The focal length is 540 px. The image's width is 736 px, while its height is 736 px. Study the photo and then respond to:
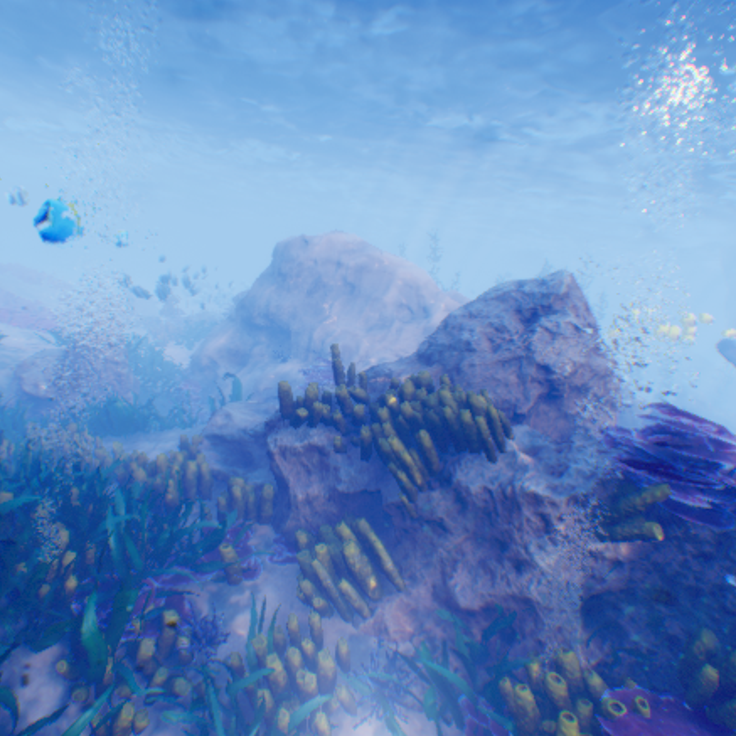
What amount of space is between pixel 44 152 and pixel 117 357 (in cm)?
5459

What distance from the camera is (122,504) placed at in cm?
591

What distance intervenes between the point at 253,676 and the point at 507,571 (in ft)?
8.13

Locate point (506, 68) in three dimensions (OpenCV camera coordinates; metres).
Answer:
(4.89, -10.83, 19.34)

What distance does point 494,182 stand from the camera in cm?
3713

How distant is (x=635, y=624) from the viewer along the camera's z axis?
513 cm

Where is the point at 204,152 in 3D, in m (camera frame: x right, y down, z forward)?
(-13.31, -17.50, 41.60)

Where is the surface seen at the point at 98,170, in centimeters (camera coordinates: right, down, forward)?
(-3306, -2415, 6178)

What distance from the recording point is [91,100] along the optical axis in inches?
1228

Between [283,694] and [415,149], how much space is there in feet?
103

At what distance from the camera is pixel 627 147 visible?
26073mm

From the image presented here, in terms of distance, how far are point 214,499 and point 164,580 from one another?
1858mm

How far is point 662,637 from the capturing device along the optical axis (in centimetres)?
505

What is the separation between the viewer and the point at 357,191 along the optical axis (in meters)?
48.3

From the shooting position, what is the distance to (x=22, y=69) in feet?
89.1

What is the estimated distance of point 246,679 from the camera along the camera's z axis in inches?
174

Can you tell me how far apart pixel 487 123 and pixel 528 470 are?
2393cm

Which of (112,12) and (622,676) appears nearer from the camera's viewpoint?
(622,676)

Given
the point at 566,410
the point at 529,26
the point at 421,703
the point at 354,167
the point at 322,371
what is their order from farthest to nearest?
the point at 354,167
the point at 529,26
the point at 322,371
the point at 566,410
the point at 421,703

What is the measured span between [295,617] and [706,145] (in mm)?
27383

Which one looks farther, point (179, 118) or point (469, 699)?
point (179, 118)

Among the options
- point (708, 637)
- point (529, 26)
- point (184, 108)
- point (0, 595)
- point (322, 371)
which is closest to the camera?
point (708, 637)

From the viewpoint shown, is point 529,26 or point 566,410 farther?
point 529,26
